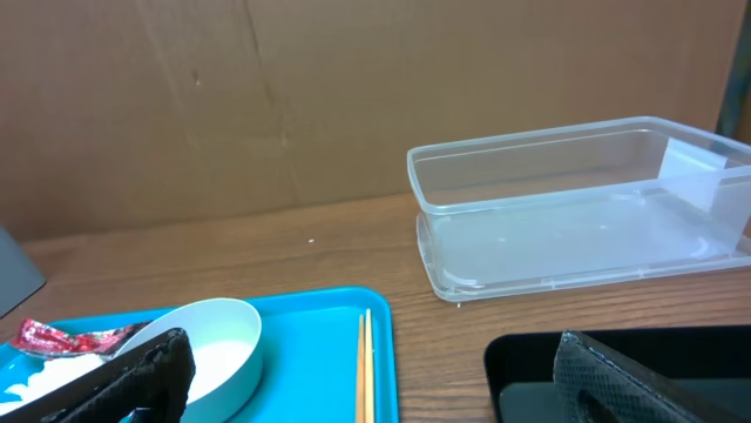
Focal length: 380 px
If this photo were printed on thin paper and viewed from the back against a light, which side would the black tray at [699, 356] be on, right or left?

Left.

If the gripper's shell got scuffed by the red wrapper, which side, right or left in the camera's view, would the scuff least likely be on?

Right.

